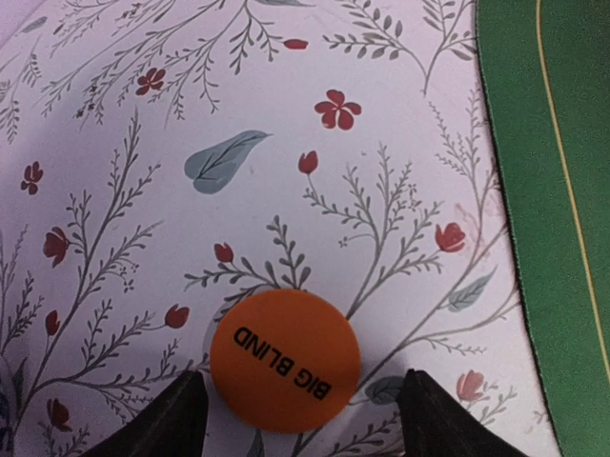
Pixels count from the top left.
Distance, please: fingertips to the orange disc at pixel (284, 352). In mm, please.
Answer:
14 mm
